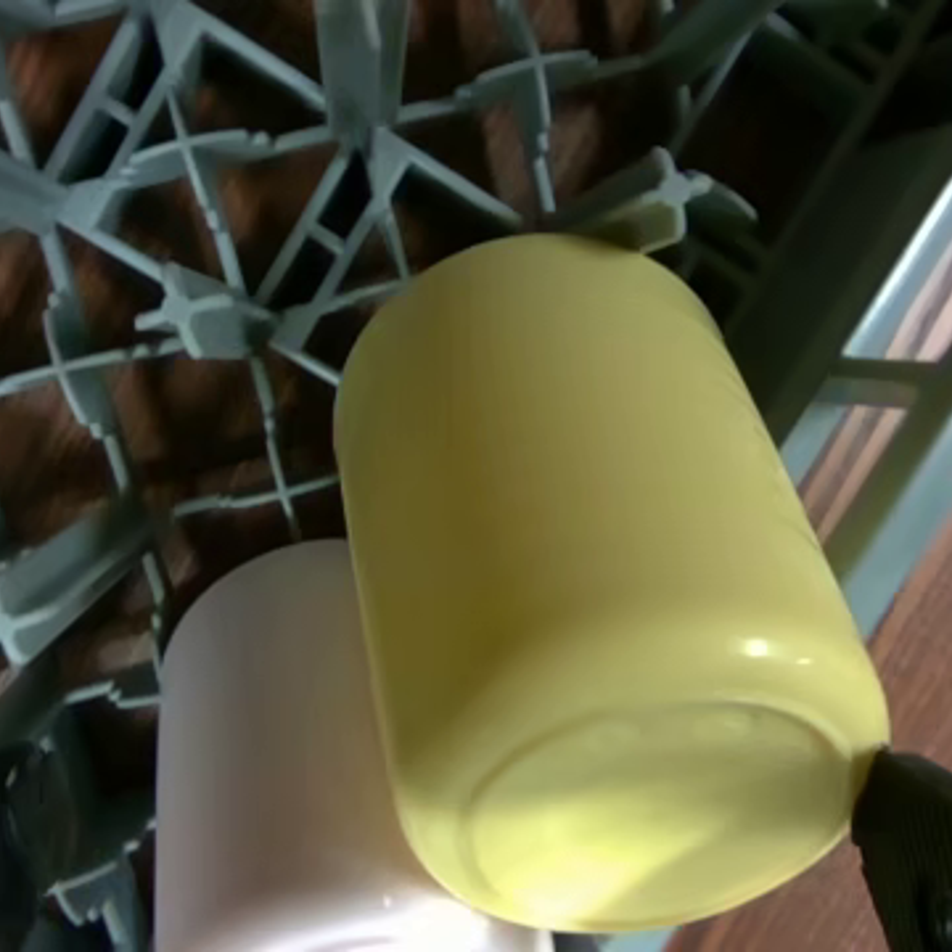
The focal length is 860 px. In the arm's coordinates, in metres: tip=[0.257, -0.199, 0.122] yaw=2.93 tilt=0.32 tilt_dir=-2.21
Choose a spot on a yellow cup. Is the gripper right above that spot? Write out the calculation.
Yellow cup: pixel (633, 710)
Spot straight below the gripper: (460, 788)
Offset right in the picture: about 0.017 m
Offset up in the picture: about 0.012 m
Picture right, in the arm's axes = (cos(yaw), sin(yaw)) = (cos(2.93), sin(2.93)) = (-0.978, 0.210)
Picture up, in the arm's axes = (-sin(yaw), cos(yaw)) = (-0.210, -0.978)
Move = offset right * picture right + offset up * picture up = 0.017 * (-0.978, 0.210) + 0.012 * (-0.210, -0.978) = (-0.019, -0.008) m
Target = tip + move = (0.257, -0.199) + (-0.019, -0.008) = (0.238, -0.207) m
Distance to move = sqrt((-0.019)^2 + (-0.008)^2) = 0.021 m
Lined up (within 0.02 m)? 0.021 >= 0.02, so no
